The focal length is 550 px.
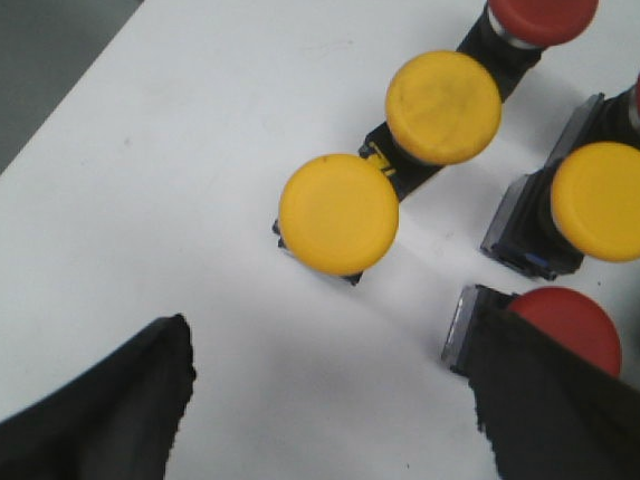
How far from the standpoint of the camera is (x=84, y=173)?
0.803ft

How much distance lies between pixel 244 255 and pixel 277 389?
2.33 inches

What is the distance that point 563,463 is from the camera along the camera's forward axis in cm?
8.4

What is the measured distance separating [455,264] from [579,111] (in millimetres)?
90

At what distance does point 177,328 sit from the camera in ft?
0.37

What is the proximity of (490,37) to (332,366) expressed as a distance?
0.15 meters

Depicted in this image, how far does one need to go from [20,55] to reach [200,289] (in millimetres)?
1011

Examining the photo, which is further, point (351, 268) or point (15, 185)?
point (15, 185)

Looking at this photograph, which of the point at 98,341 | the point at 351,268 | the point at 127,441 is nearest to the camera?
the point at 127,441

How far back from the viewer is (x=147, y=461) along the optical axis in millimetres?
95

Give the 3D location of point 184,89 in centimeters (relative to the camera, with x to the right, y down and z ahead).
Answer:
(-6.2, -6.9, 25.1)

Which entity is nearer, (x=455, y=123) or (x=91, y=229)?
(x=455, y=123)

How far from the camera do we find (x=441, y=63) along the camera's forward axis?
17.7 centimetres

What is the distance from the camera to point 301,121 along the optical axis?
0.822 ft

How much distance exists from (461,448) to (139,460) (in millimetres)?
176

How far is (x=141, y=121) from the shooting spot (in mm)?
249

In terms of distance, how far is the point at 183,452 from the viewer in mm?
231

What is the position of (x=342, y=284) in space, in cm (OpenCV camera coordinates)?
(1.0, 1.9, 24.2)

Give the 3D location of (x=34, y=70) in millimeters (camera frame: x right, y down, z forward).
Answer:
(-532, -316, 1030)

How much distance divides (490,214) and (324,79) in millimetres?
99

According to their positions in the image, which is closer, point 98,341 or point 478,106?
point 478,106

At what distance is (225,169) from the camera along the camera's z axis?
0.25 metres

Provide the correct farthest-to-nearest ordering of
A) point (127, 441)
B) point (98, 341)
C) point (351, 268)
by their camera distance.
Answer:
point (98, 341)
point (351, 268)
point (127, 441)
